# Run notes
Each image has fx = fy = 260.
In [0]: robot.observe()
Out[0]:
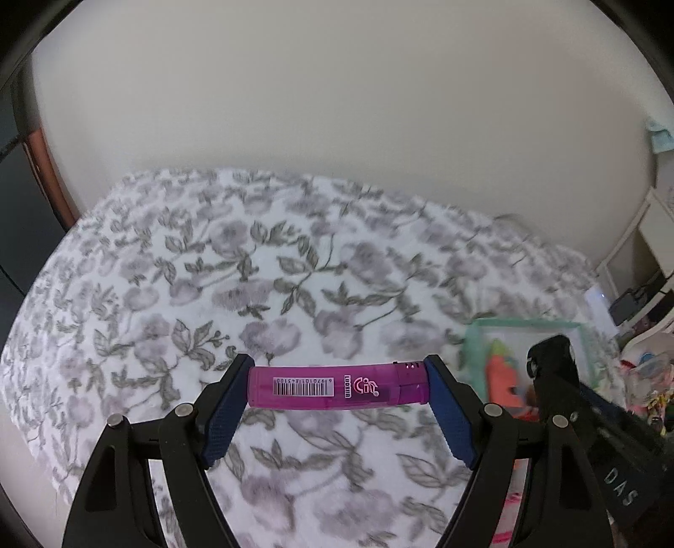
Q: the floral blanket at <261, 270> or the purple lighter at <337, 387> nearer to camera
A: the purple lighter
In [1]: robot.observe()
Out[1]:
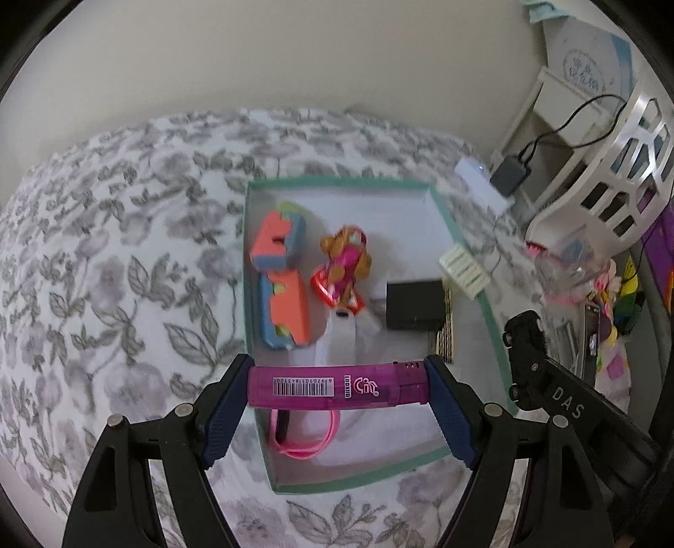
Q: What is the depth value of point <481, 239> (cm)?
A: about 31.4 cm
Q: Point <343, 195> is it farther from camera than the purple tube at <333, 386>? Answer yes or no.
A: yes
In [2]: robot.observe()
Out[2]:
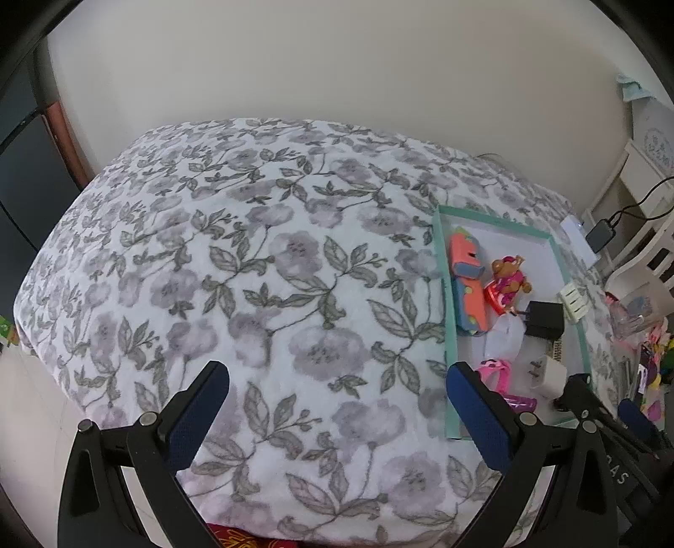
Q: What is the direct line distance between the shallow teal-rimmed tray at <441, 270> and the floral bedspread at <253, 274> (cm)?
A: about 22.2 cm
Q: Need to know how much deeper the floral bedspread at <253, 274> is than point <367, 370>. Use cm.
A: about 5.0 cm
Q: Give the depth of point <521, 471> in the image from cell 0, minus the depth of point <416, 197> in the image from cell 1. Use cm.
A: -13.7 cm
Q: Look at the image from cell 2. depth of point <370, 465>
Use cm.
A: about 19.4 cm
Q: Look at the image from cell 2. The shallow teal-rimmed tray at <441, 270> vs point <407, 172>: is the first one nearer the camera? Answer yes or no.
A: yes
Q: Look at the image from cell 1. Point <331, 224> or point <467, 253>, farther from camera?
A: point <331, 224>
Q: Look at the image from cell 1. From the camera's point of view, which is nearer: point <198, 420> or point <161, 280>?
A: point <198, 420>
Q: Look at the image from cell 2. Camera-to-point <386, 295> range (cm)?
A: about 28.3 cm
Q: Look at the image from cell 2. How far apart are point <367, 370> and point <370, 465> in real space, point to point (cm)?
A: about 9.3 cm
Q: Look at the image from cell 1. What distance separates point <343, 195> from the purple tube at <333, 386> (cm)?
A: about 24.5 cm
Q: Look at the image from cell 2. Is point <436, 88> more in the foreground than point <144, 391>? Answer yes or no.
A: no
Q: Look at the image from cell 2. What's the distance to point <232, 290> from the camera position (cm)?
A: about 27.9 cm
